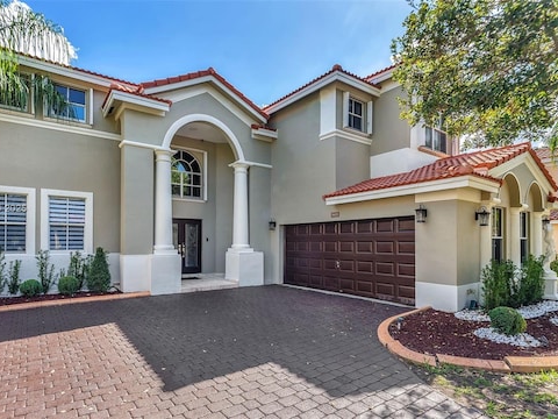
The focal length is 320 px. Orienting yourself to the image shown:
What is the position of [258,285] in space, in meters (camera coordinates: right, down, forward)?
(-0.83, 2.94, 12.38)

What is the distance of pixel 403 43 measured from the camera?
786 centimetres

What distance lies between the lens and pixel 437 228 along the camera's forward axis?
8.63m

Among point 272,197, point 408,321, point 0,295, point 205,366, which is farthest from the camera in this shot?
point 272,197

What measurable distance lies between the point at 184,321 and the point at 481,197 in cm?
819

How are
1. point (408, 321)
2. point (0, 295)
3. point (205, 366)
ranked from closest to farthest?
point (205, 366) < point (408, 321) < point (0, 295)

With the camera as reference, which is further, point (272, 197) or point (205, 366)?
point (272, 197)

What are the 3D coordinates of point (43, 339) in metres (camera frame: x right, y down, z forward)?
(-4.45, 2.44, 5.67)

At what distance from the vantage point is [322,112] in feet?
38.8

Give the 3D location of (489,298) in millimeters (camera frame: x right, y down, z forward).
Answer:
(4878, 2077, 8003)

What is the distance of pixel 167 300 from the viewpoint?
361 inches

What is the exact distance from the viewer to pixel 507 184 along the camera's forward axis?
10.2 m

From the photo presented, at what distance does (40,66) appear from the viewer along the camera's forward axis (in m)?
9.33

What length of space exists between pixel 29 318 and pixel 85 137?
6.08 m

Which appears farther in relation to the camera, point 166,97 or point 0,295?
point 166,97

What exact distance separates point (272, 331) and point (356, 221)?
5.40 m

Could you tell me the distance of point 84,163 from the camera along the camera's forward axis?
1034 centimetres

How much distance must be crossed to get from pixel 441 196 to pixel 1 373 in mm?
9513

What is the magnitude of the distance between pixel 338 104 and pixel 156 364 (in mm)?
9931

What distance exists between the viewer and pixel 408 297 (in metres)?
9.32

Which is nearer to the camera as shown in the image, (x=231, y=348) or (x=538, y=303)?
(x=231, y=348)

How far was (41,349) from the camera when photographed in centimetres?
515

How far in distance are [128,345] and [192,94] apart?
879 cm
